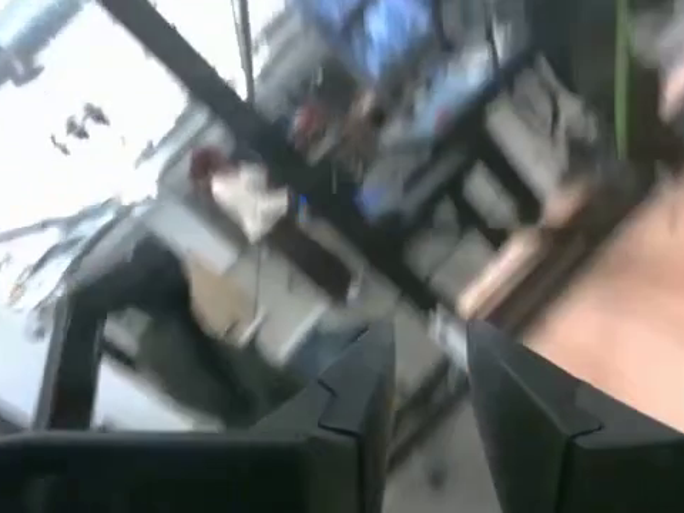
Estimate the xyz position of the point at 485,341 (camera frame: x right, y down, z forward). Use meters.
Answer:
(0.029, 0.017, 0.091)

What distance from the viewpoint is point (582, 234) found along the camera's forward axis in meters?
0.589

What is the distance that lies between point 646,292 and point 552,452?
48.8cm

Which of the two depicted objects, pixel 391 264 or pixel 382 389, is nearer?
pixel 382 389

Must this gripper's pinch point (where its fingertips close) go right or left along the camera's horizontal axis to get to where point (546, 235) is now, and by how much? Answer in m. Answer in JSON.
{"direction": "right", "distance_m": 0.275}

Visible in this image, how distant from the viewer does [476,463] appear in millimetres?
472

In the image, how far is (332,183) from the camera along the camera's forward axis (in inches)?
19.01

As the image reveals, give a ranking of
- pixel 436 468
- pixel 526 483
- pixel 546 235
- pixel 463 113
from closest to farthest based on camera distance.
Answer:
pixel 526 483
pixel 436 468
pixel 546 235
pixel 463 113

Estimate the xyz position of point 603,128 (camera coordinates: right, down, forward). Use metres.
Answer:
(0.336, -0.164, 0.560)

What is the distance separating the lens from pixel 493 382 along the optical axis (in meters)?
0.084

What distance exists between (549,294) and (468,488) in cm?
26.3

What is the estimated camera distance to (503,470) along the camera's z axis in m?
0.079

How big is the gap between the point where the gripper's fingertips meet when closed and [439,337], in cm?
44.1

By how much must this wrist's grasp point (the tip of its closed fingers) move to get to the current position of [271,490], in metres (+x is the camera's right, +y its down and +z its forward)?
(-0.027, 0.000, -0.070)

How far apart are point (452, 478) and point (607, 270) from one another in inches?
11.84

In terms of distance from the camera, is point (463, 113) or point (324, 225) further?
point (463, 113)

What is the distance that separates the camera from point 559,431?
0.193 ft

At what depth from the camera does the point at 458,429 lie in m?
0.526

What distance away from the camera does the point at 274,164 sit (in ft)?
1.538

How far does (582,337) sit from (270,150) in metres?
0.385

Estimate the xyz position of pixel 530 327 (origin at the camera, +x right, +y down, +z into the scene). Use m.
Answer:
(0.238, 0.089, 0.561)

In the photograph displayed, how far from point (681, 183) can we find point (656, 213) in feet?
0.171

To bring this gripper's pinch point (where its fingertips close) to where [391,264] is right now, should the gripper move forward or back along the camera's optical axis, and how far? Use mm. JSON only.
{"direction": "forward", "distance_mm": 399}

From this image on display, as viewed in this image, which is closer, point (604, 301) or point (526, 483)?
point (526, 483)

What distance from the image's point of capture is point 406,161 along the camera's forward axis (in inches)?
50.40

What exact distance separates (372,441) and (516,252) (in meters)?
0.660

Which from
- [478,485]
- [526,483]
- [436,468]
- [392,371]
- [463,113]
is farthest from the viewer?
[463,113]
